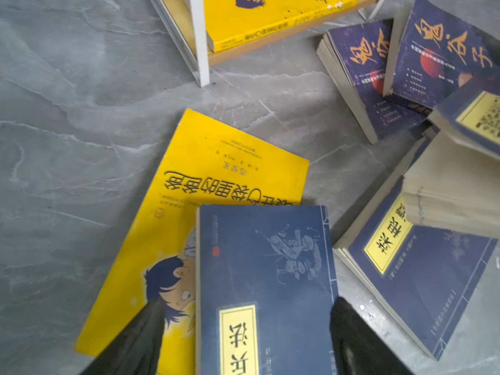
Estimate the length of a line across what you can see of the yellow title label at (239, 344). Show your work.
Actual size ≈ 2.9 cm
Endpoints: (220, 345), (257, 344)
Size in the image = √((257 − 220)² + (345 − 344)²) = 37 px
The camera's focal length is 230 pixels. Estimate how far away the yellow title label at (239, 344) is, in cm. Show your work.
Depth = focal length × actual size ÷ size in the image = 230 × 2.9 ÷ 37 = 18.0 cm
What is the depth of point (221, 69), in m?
0.30
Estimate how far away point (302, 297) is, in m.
0.21
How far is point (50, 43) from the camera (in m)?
0.28
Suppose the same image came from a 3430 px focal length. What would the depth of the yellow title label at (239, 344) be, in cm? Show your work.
Depth = focal length × actual size ÷ size in the image = 3430 × 2.9 ÷ 37 = 268.8 cm
